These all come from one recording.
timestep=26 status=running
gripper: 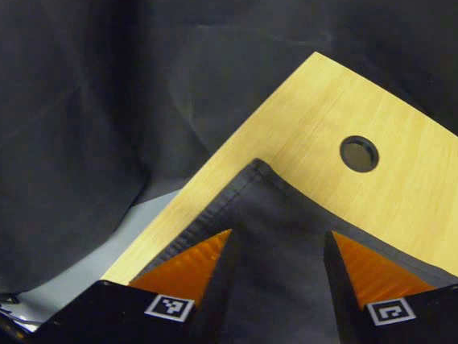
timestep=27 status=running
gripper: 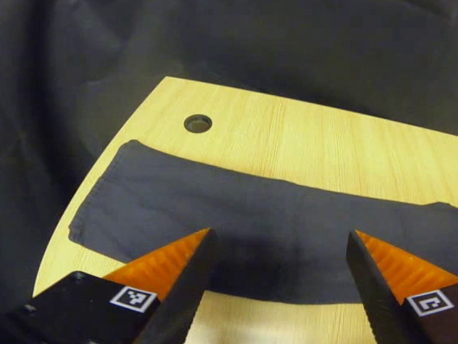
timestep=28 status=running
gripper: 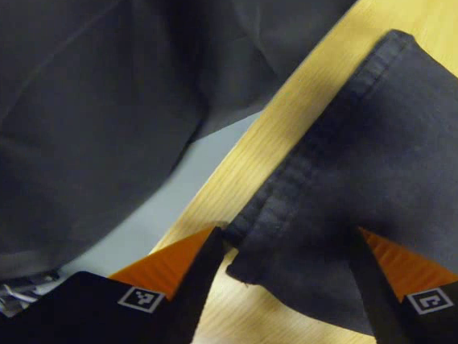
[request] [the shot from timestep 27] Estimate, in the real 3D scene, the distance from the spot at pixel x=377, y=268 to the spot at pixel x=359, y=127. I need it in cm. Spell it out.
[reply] fifty centimetres
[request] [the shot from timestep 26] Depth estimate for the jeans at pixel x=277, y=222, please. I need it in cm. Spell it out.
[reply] twenty-seven centimetres
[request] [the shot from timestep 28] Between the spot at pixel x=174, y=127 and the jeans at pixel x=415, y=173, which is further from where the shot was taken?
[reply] the spot at pixel x=174, y=127
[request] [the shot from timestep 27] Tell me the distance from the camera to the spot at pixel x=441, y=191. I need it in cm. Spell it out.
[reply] thirty-nine centimetres
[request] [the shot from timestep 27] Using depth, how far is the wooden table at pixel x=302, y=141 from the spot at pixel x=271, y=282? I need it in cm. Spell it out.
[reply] thirty-one centimetres
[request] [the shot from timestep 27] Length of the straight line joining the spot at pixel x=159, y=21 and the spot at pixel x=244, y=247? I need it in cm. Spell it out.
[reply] fifty-six centimetres
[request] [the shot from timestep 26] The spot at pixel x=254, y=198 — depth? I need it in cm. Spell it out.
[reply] twenty-eight centimetres
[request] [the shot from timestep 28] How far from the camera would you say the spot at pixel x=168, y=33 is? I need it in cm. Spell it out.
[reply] thirty-nine centimetres
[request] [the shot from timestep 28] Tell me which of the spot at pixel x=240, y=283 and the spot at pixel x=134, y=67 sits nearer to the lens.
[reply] the spot at pixel x=240, y=283
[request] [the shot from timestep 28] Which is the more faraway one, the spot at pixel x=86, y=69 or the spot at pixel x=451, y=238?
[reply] the spot at pixel x=86, y=69
